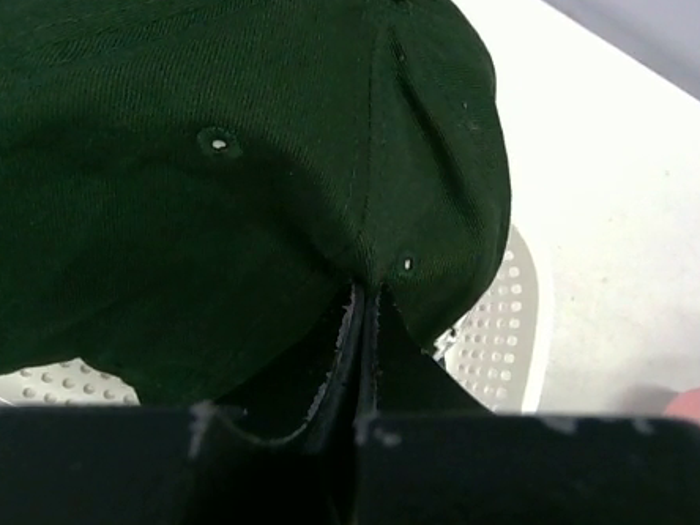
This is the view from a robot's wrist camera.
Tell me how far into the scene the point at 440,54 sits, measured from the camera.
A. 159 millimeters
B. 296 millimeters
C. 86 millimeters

A. 159 millimeters

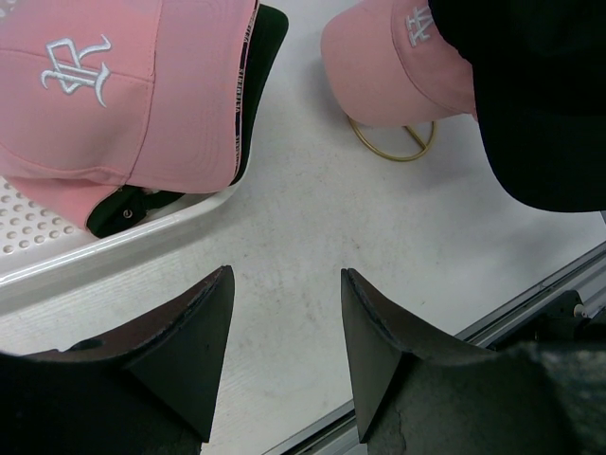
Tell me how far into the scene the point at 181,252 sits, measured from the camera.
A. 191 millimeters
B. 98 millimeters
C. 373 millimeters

C. 373 millimeters

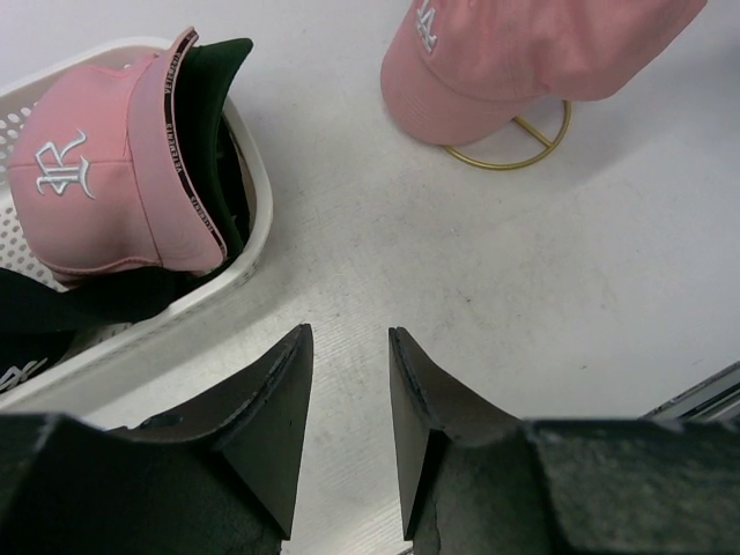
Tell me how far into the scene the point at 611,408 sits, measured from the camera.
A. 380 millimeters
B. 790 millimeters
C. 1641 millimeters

A. 380 millimeters

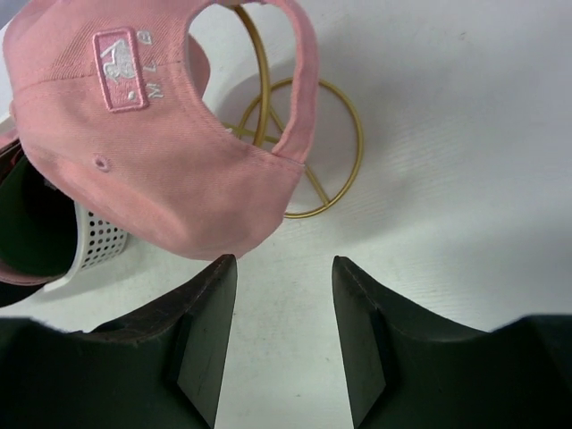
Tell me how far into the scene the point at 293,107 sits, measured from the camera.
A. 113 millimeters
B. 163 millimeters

B. 163 millimeters

